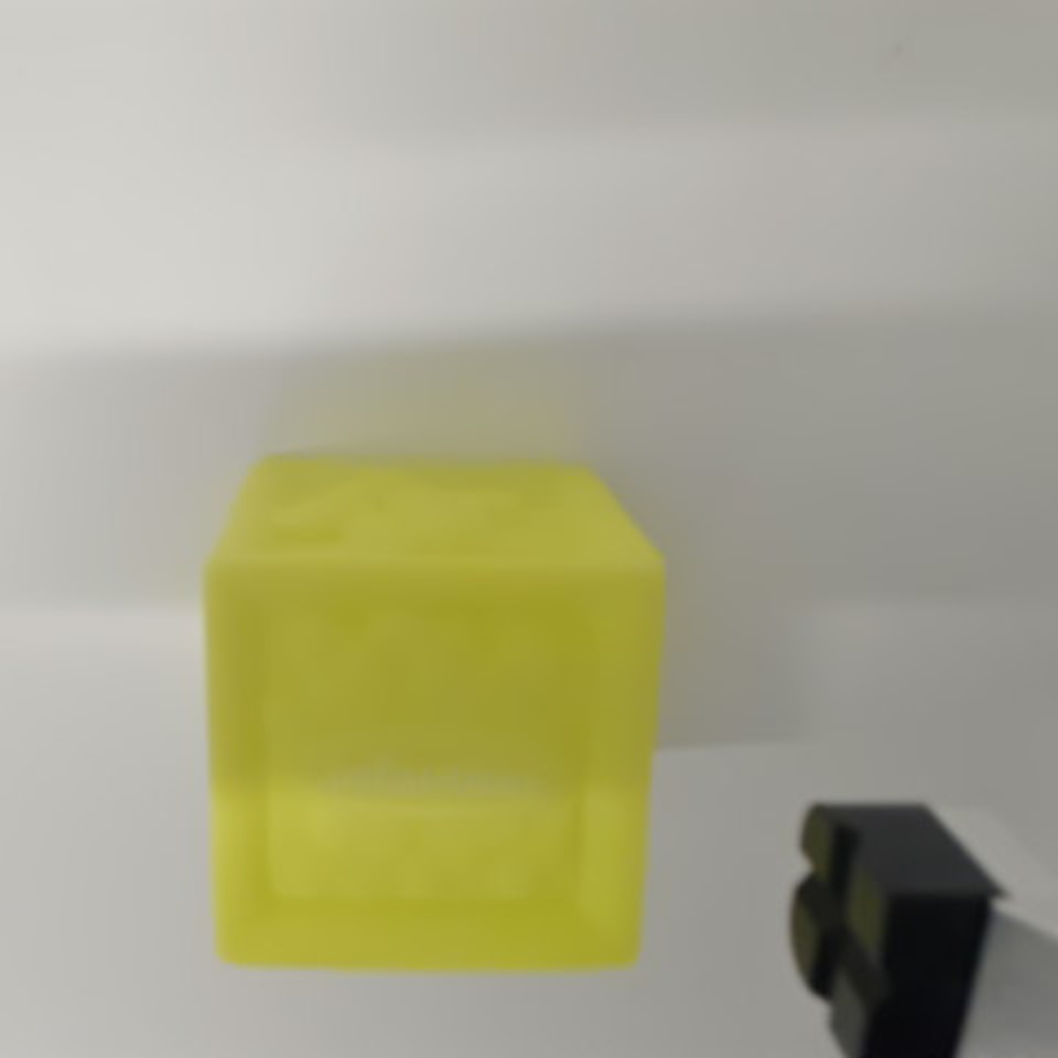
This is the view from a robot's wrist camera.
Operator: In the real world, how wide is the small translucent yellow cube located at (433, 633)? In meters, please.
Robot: roughly 0.053 m
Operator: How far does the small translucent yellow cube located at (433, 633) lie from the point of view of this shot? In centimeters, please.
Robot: It's roughly 13.1 cm from the lens.
